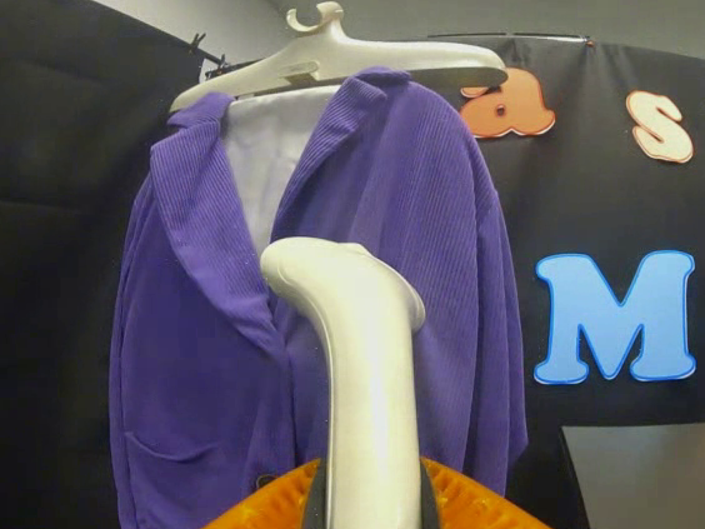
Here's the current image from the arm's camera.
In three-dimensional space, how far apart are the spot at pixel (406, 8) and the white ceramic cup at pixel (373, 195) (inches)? not in frame
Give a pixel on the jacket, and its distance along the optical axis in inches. (451, 302), 10.5 inches
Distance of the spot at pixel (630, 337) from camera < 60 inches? yes
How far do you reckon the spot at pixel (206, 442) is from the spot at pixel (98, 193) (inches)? 32.3
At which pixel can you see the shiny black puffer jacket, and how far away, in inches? not in the image
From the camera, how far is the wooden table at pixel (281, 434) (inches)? not visible
